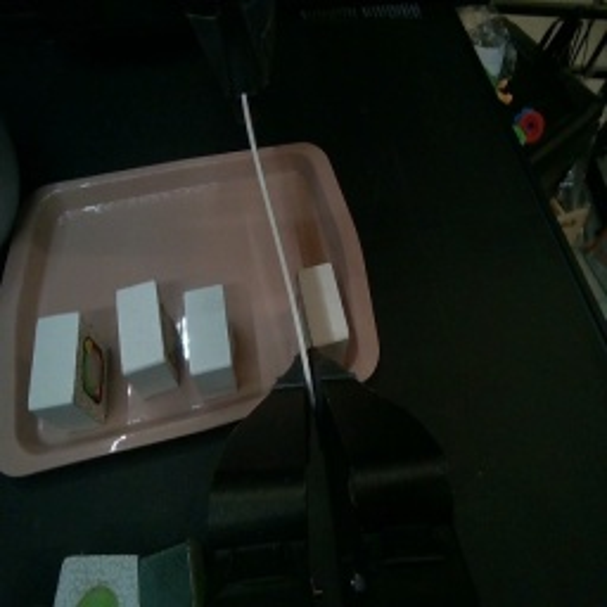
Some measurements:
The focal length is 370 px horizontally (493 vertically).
Prompt: Distance of the point at (202, 480) relative to the point at (567, 525)? Measure in mm. Digits only.
Response: 214

Prompt: Work out how far the point at (117, 181) is from the point at (207, 295). Measure in mm. Digits only.
Response: 114

Prompt: does the point at (385, 330) exceed 500 millimetres in distance from the camera
Response: No

Prompt: Is it the case that the point at (427, 406) lies farther from the camera than the point at (98, 496)?
Response: Yes

